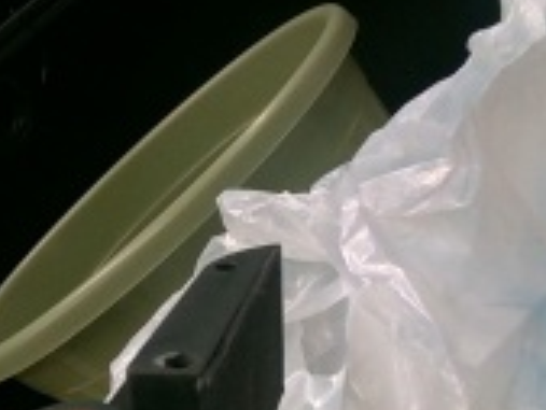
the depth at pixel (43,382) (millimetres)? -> 254 millimeters
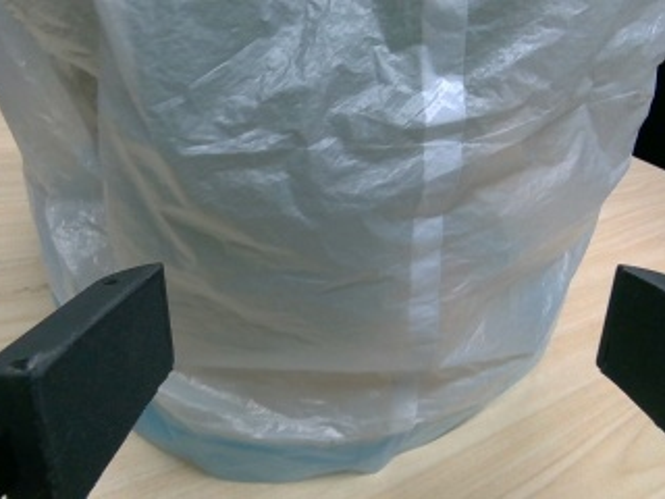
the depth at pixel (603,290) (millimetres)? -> 298 millimeters
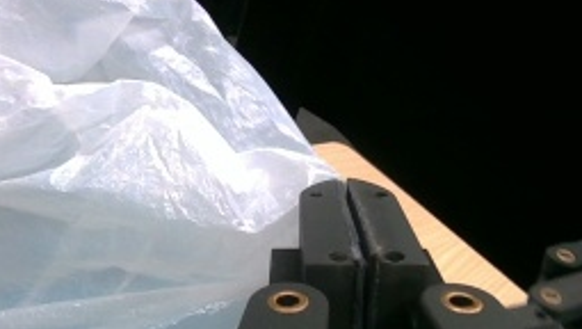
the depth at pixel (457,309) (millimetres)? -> 69 millimeters
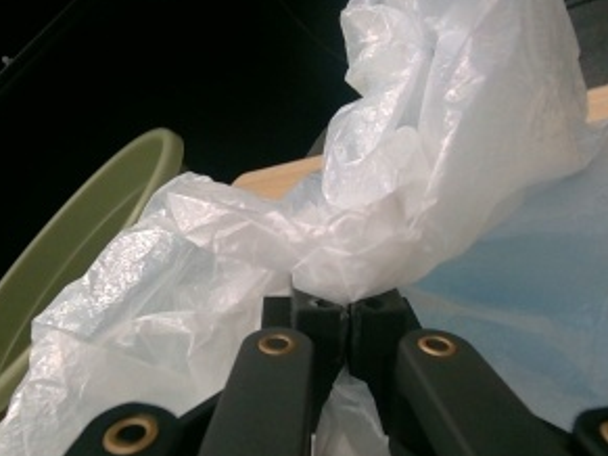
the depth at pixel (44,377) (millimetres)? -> 127 millimeters
